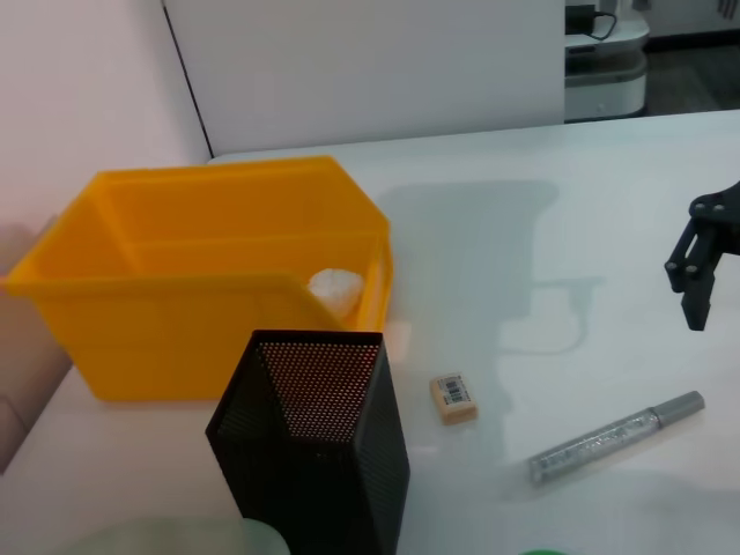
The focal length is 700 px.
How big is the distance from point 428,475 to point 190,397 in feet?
0.594

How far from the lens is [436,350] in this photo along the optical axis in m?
0.506

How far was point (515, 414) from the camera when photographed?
17.60 inches

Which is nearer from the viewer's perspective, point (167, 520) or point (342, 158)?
point (167, 520)

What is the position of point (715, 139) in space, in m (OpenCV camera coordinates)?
(0.336, -0.135, 0.677)

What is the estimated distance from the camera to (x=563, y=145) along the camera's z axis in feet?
2.348

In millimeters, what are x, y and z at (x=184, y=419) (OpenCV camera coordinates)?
(-123, 96, 489)

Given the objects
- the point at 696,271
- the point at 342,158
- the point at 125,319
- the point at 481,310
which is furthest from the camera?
the point at 342,158

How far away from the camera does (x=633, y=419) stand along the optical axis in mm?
415

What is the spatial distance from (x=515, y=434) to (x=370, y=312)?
118 mm

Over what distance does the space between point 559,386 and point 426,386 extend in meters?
0.087

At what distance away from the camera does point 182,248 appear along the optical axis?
55.7cm

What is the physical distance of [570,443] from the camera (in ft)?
1.340

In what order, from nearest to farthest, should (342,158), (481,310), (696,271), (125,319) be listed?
(696,271) → (125,319) → (481,310) → (342,158)

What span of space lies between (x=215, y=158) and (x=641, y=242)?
0.488 meters

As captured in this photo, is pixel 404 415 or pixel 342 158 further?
pixel 342 158

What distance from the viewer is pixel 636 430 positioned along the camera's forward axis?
410 millimetres

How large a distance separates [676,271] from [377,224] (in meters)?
0.216

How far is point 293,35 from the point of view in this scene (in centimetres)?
74.2

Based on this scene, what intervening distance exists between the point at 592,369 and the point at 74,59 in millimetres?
483

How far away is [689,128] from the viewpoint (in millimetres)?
701

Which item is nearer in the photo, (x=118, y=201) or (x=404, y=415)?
(x=404, y=415)

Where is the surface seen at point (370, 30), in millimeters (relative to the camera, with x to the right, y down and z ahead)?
(9, -258, 730)
